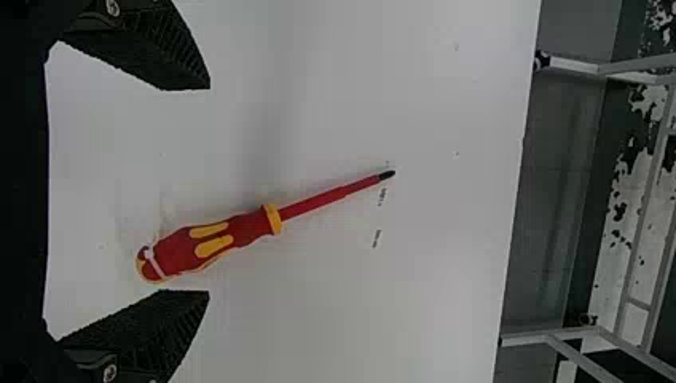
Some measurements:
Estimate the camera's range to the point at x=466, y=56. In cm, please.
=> 28.9 centimetres.
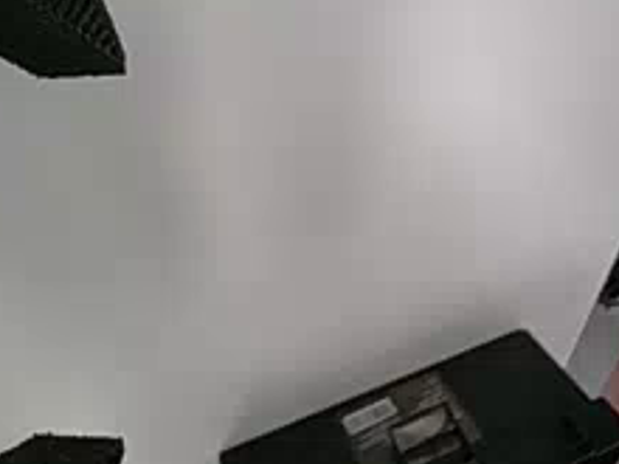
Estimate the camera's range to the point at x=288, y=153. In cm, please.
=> 34.9 centimetres.
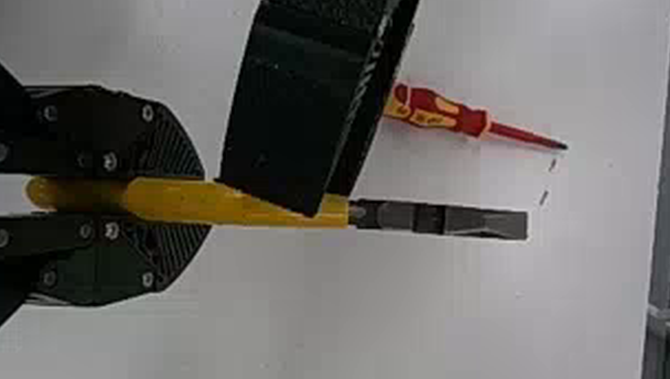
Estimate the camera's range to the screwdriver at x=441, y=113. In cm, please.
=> 37.5 centimetres.
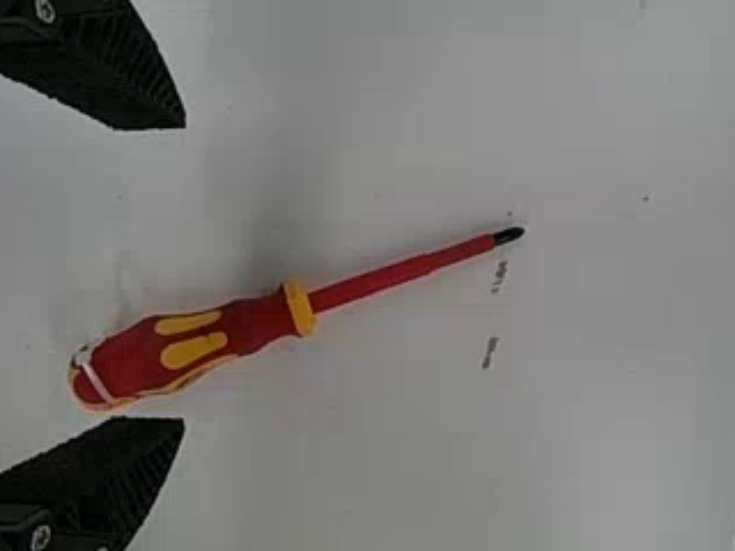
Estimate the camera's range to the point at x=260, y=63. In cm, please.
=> 21.1 centimetres.
